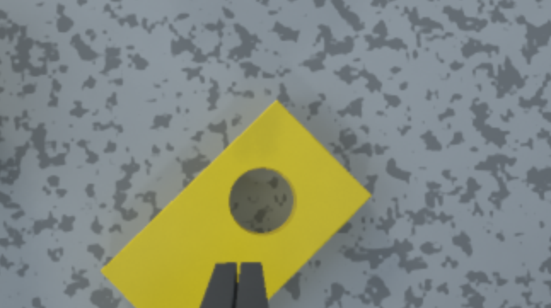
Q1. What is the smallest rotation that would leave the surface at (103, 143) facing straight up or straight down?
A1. ~0 deg

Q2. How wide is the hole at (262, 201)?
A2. ~2.1 cm

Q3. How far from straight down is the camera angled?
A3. ~5 deg

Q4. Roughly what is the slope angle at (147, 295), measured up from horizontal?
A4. ~0 deg

